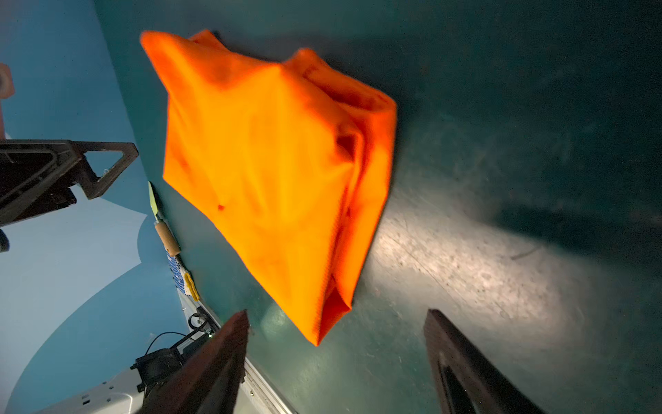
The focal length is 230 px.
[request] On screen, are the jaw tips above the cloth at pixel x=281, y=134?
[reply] No.
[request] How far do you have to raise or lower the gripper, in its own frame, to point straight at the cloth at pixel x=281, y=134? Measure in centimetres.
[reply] It's 5.3 centimetres up in the gripper's frame.
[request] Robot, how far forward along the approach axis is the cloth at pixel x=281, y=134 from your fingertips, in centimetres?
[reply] Around 8.8 centimetres forward.
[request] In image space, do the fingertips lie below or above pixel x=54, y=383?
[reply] In the image, the fingertips are above pixel x=54, y=383.
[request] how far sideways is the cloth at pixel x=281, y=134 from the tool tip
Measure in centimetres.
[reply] It comes to 3.0 centimetres left.
